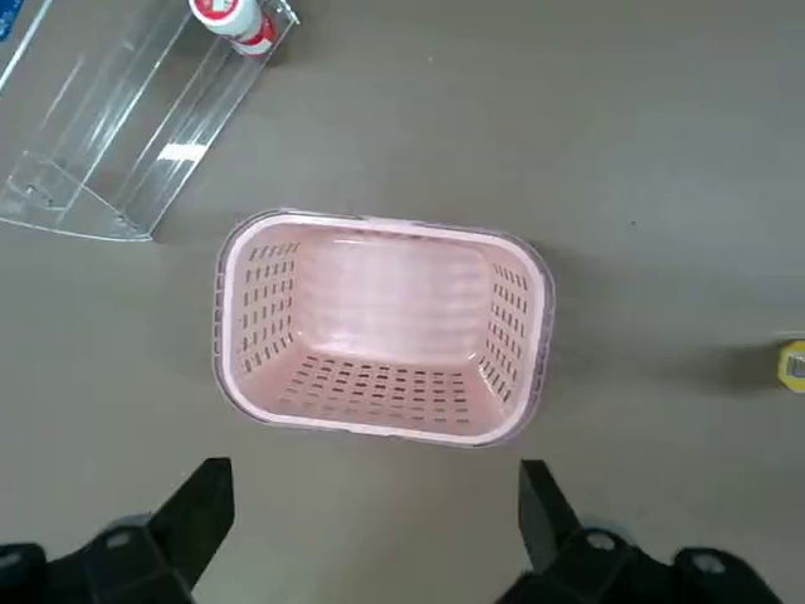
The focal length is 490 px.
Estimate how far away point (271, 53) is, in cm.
55.0
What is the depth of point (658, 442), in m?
0.63
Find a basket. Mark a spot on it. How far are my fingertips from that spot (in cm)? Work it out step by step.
Where the fingertips would meet: pixel (378, 467), depth ~ 15.6 cm
Basket: pixel (365, 326), depth ~ 61.0 cm
Forward = object depth - fingertip depth = 61.0 - 15.6 = 45.4 cm
Right of the fingertips ~ -4.1 cm
Down from the fingertips ~ -2.9 cm
Distance = sqrt(forward**2 + right**2 + down**2) = sqrt(45.4**2 + (-4.1)**2 + (-2.9)**2) = 45.7 cm
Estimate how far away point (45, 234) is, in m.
0.61
